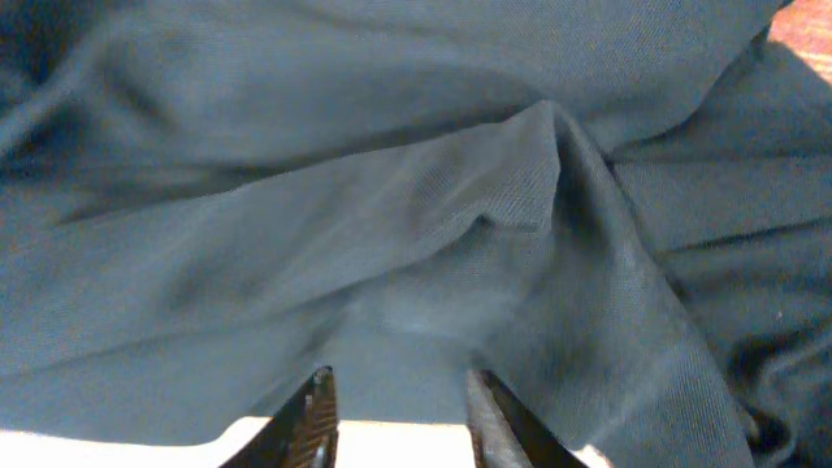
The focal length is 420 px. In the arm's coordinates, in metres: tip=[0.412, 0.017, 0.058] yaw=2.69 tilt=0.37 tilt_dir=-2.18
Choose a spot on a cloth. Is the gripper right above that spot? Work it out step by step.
Cloth: pixel (339, 189)
Where the gripper would land: (402, 319)
Error right in the picture ~ -0.022 m
Error up in the picture ~ 0.046 m
Picture right, in the arm's axes = (cos(yaw), sin(yaw)) = (cos(2.69), sin(2.69)) = (-0.900, 0.436)
Picture up, in the arm's axes = (-sin(yaw), cos(yaw)) = (-0.436, -0.900)
Move = error right * picture right + error up * picture up = -0.022 * (-0.900, 0.436) + 0.046 * (-0.436, -0.900) = (0.000, -0.051) m
Goal = tip + move = (0.412, 0.017) + (0.000, -0.051) = (0.412, -0.034) m
Distance to move = sqrt(0.000**2 + (-0.051)**2) = 0.051 m
Lined up (within 0.02 m)? 0.051 >= 0.02, so no
